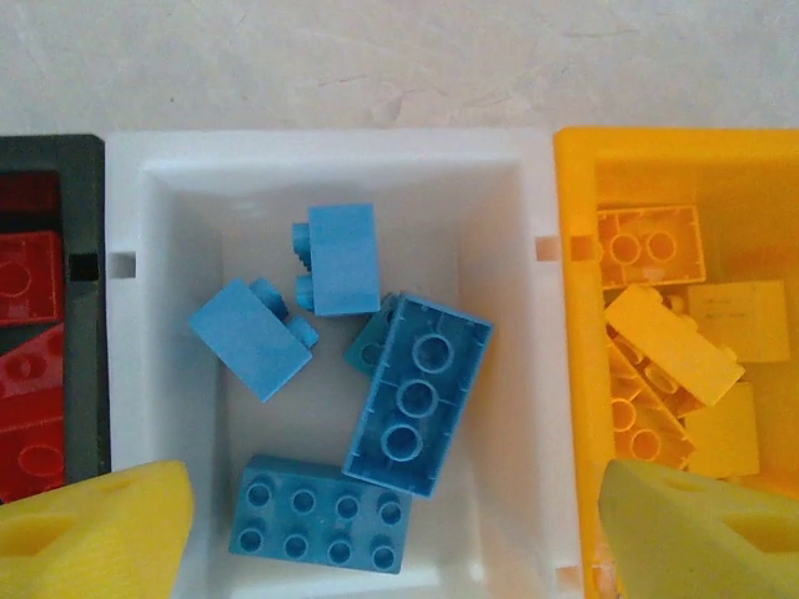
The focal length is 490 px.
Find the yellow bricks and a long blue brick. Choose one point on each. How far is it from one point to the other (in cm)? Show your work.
Yellow bricks: at (649, 243), depth ~ 18.3 cm
Long blue brick: at (418, 393), depth ~ 15.8 cm
Offset across the image ~ 10.2 cm
Depth offset = 18.3 - 15.8 = 2.5 cm
Distance = sqrt(offset across the image**2 + depth offset**2) = sqrt(10.2**2 + 2.5**2) = 10.5 cm
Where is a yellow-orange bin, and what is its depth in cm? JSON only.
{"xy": [568, 250], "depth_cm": 13.8}
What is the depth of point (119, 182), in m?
0.132
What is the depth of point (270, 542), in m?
0.174
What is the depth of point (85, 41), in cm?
20.1
